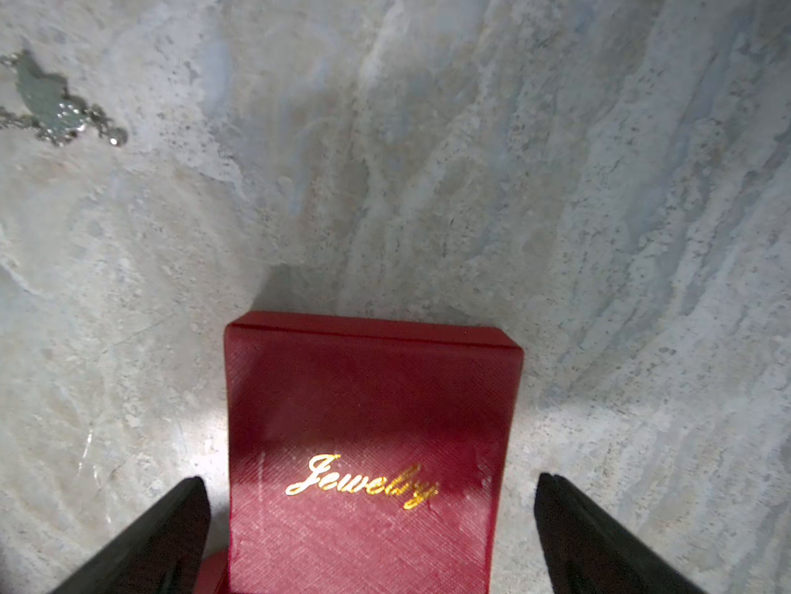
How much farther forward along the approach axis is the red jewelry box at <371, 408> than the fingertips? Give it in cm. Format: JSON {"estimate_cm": 0.6}
